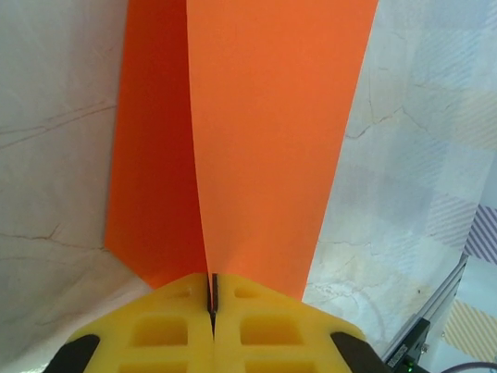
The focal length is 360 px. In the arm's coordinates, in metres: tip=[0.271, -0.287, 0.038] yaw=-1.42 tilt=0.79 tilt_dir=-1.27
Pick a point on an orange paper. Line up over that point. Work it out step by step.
Orange paper: pixel (276, 25)
Going straight down, the gripper lands at: (164, 260)
Gap right in the image ~ 0.036 m
Gap up in the image ~ 0.064 m
Image right, in the arm's axes = (cos(yaw), sin(yaw)) = (cos(-1.42), sin(-1.42)) = (0.150, -0.989)
Image up, in the arm's axes = (-sin(yaw), cos(yaw)) = (0.989, 0.150)
Move = gap right * image right + gap up * image up = 0.036 * (0.150, -0.989) + 0.064 * (0.989, 0.150) = (0.069, -0.026) m
Goal = tip + move = (0.271, -0.287) + (0.069, -0.026) = (0.340, -0.313) m
Distance to move = sqrt(0.069**2 + (-0.026)**2) = 0.074 m
Lined up before moving (within 0.02 m)? 0.074 >= 0.02, so no
